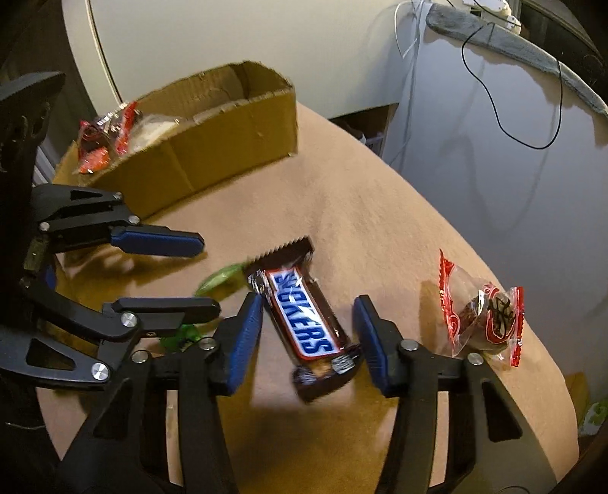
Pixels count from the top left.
Work out how far the spot at column 410, row 310 is from the spot at column 443, row 75. (Unit: centimetres) -> 55.0
So how far away from us is the spot at column 443, row 75 in this picture, in centimetres? -> 36.8
Answer this for the image: the spot at column 410, row 310 closer to the camera than the spot at column 244, row 146? Reply YES or NO. -> YES
